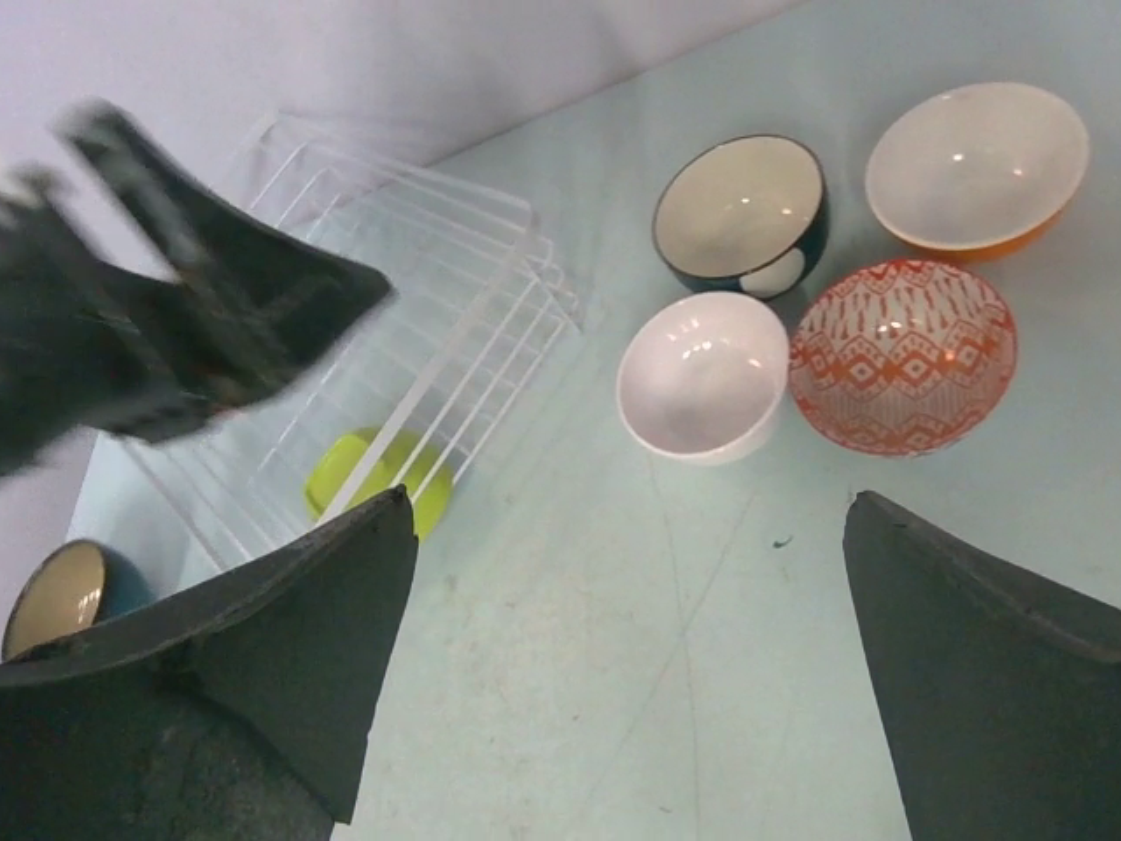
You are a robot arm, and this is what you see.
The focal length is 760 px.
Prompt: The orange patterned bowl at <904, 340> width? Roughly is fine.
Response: 12 cm

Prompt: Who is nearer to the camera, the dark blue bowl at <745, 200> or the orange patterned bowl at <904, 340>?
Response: the orange patterned bowl

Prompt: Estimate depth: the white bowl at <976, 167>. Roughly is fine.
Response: 45 cm

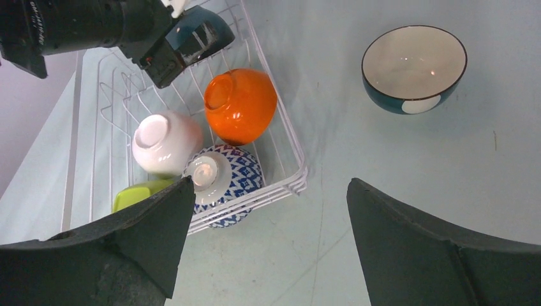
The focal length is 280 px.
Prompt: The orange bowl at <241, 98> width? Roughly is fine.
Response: 10 cm

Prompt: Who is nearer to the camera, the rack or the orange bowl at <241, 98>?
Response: the orange bowl

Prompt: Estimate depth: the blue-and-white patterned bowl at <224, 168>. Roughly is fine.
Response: 34 cm

